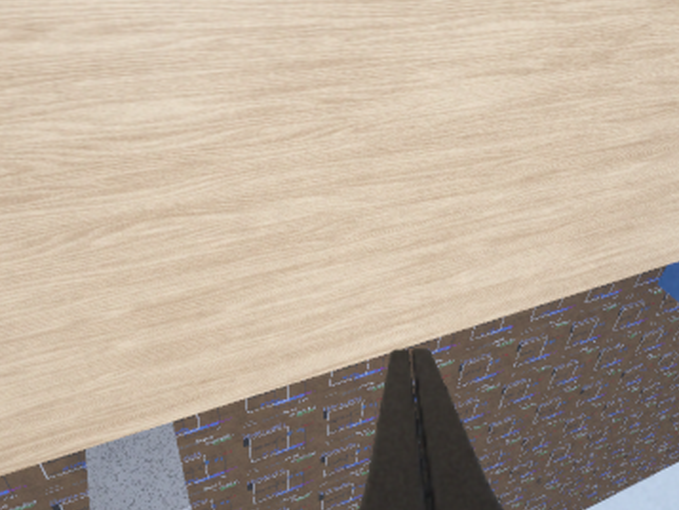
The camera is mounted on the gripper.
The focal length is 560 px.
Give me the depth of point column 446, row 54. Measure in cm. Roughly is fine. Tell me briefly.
Roughly 46 centimeters.
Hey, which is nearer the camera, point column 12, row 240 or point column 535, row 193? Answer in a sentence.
The closer one is point column 12, row 240.
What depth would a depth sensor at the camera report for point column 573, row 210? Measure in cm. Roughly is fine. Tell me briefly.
Close to 67 centimeters.
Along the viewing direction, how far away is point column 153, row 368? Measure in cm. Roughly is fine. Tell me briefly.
55 centimeters.
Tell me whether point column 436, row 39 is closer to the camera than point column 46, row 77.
no
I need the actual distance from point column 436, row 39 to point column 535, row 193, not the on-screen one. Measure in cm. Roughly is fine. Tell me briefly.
Best guess: 25 centimeters.
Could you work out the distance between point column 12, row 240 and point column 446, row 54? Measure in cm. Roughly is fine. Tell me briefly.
Approximately 36 centimeters.
